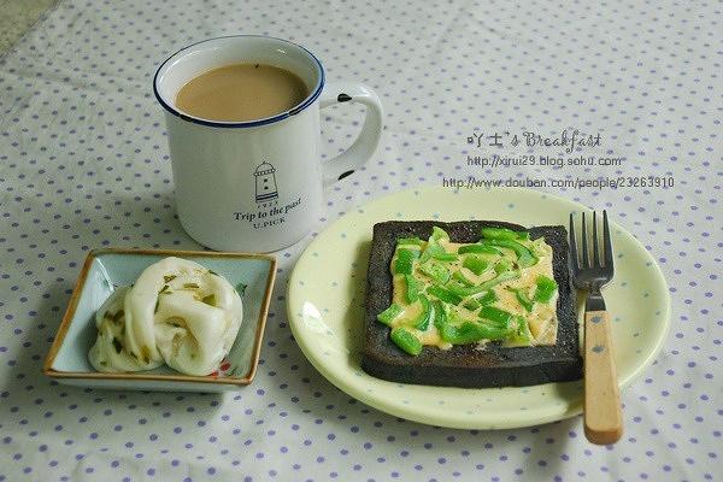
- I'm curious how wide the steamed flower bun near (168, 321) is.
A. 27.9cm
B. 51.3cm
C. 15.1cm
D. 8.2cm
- D.
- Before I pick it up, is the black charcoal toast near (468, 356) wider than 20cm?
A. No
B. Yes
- A.
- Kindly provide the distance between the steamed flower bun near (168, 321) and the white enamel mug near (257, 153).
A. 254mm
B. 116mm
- B.
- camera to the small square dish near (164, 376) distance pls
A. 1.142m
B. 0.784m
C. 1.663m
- B.
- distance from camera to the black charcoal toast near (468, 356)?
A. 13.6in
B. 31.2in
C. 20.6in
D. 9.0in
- B.
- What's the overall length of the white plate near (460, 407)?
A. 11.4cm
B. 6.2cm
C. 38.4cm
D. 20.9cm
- D.
